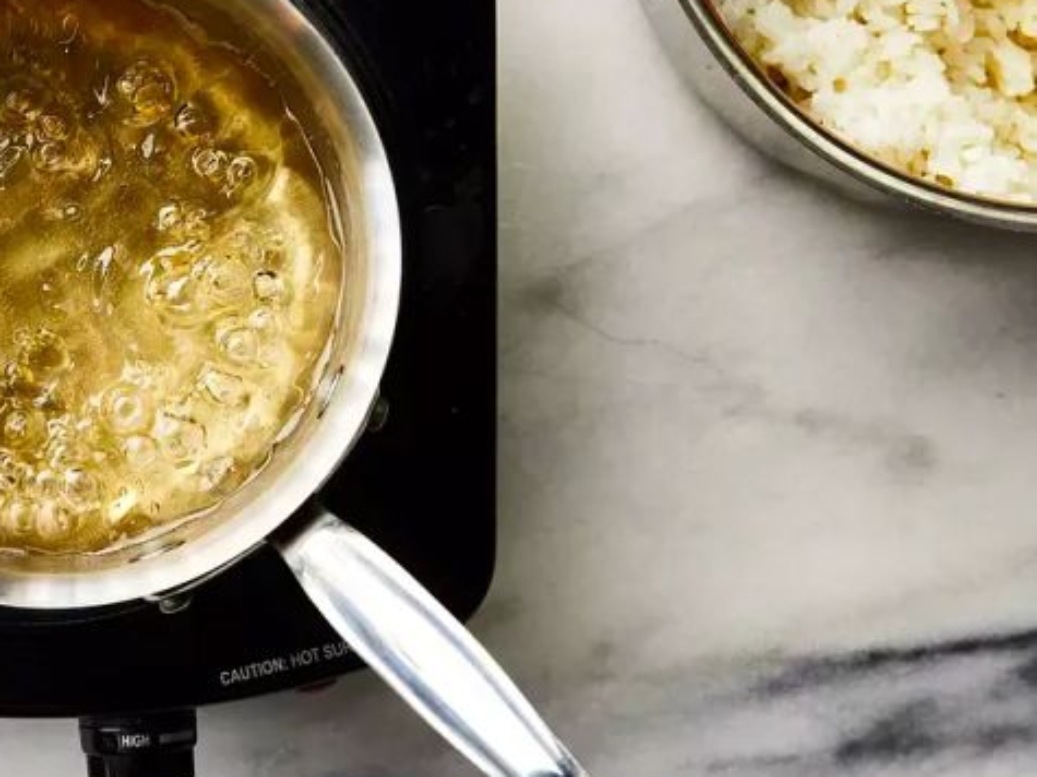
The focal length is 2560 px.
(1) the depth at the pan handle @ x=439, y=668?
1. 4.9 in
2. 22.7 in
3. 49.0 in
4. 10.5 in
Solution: 2
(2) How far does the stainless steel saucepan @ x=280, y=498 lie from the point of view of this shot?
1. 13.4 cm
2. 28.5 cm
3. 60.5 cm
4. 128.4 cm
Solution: 3
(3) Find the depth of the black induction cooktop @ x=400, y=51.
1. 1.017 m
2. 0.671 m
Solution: 2
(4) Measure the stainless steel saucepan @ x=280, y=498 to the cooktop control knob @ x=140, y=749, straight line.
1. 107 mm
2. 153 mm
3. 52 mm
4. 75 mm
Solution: 1
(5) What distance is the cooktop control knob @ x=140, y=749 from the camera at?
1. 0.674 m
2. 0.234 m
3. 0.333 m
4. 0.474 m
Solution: 1
